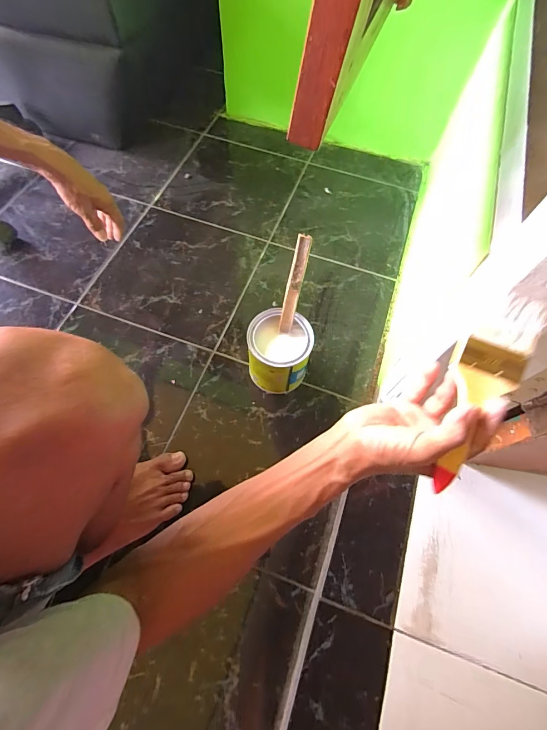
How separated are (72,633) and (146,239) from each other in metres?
0.72

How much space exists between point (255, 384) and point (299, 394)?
3.25 inches

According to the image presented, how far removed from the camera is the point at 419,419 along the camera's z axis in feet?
1.13

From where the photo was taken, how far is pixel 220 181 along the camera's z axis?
0.87m

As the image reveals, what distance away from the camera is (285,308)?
1.864 ft

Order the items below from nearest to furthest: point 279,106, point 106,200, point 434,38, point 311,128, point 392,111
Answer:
point 311,128, point 106,200, point 434,38, point 392,111, point 279,106

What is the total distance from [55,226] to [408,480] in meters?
0.90

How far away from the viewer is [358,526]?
21.70 inches

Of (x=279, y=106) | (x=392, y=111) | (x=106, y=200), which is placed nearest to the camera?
(x=106, y=200)

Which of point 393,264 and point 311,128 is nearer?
point 311,128

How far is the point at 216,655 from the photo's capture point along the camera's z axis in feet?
1.63

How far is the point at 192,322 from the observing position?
0.70 meters

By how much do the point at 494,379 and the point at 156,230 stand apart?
0.75 metres

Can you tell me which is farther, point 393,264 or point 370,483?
point 393,264

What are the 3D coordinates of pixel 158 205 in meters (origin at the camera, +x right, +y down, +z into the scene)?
(-0.274, -0.386, 0.831)

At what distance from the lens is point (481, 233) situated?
1.00m

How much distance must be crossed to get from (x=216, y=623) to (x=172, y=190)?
2.876ft

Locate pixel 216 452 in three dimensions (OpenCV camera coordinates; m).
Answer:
(-0.096, 0.142, 0.610)

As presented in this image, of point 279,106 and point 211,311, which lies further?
point 279,106

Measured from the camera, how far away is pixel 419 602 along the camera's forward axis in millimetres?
507

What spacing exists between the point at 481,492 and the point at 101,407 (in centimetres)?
59.2

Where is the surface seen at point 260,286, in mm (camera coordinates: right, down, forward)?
(-28, -172, 744)

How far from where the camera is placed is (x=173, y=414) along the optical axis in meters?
0.63
